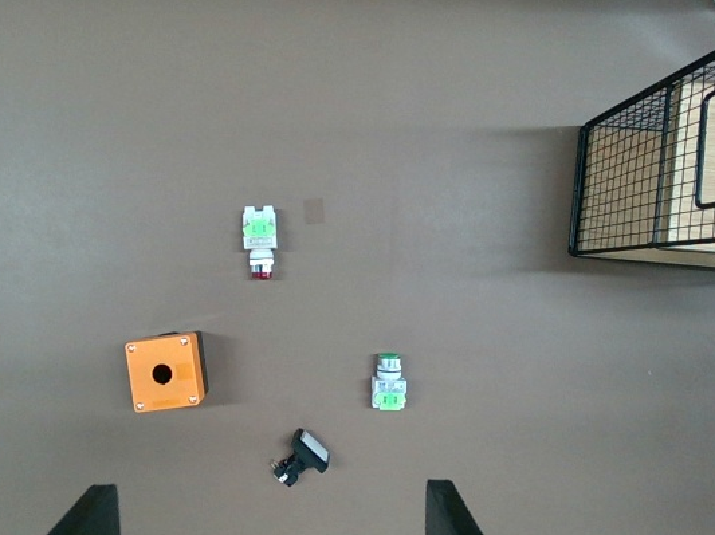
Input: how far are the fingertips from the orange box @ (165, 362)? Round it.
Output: 42 centimetres
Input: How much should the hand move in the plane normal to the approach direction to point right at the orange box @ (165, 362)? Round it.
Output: left: 14 centimetres / down: 4 centimetres
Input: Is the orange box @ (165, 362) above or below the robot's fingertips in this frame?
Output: above
